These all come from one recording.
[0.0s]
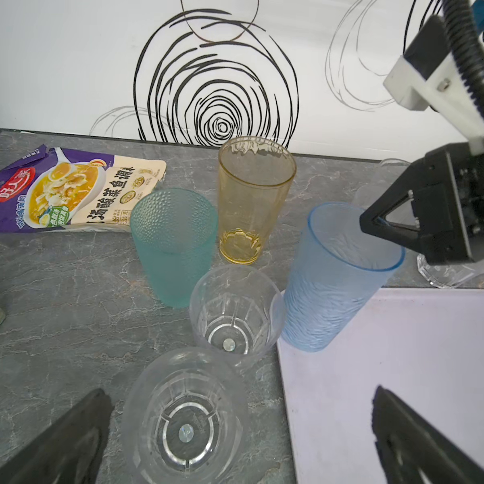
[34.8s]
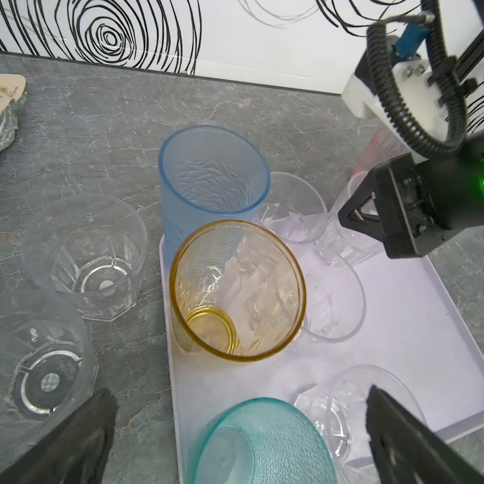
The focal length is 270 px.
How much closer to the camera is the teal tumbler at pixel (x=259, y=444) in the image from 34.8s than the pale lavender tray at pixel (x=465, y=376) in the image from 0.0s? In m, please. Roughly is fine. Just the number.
0.17
